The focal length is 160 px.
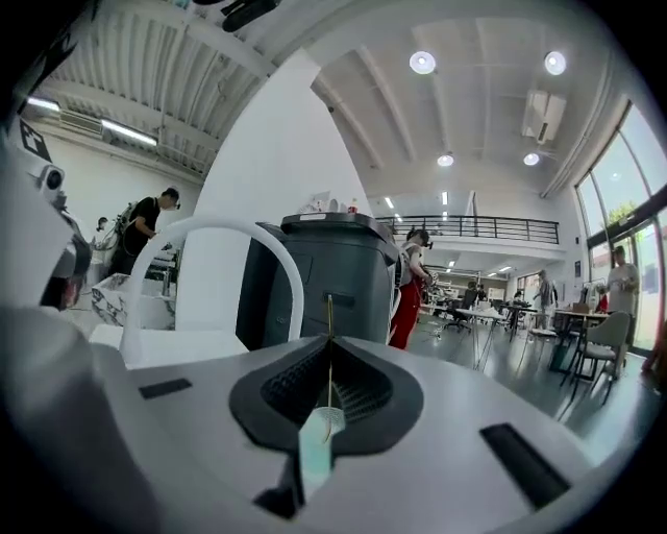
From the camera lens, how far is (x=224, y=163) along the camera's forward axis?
1.689 feet

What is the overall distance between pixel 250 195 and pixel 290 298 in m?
0.50

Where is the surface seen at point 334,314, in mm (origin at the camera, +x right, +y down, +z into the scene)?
(1, 200, 569)

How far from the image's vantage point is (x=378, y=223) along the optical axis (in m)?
0.59

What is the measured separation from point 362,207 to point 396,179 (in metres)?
3.62

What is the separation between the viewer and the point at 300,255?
0.69m

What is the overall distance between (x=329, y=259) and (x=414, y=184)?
6.06 meters

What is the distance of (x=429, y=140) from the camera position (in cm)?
384.3

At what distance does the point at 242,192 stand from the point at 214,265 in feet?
1.09

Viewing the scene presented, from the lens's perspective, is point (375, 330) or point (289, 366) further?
point (375, 330)

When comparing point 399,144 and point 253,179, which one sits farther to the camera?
point 399,144

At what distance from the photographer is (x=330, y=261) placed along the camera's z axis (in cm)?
61.2

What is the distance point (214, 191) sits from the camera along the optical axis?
1.625 ft

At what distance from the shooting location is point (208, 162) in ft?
7.12

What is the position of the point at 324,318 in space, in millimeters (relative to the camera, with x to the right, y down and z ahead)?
(-35, 220, 578)

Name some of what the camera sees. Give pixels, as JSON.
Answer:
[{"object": "spoon", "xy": [329, 309]}]

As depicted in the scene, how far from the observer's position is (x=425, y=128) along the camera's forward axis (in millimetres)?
3536

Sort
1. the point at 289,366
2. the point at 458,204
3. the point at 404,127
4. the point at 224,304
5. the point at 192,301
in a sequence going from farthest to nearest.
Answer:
the point at 458,204 → the point at 404,127 → the point at 224,304 → the point at 192,301 → the point at 289,366
